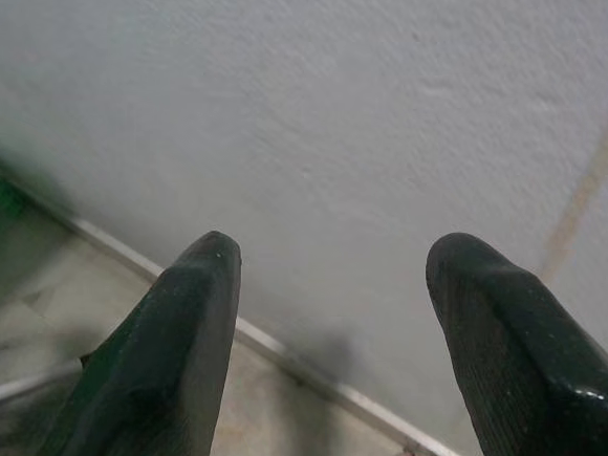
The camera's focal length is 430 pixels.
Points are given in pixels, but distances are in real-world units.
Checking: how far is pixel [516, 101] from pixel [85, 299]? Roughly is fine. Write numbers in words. ninety-two centimetres
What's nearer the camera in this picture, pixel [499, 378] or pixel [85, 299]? pixel [499, 378]
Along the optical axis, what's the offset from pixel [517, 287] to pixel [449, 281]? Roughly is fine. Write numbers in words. two centimetres
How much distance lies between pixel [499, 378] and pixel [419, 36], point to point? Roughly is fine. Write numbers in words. sixteen centimetres
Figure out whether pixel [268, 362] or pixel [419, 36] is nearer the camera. pixel [419, 36]
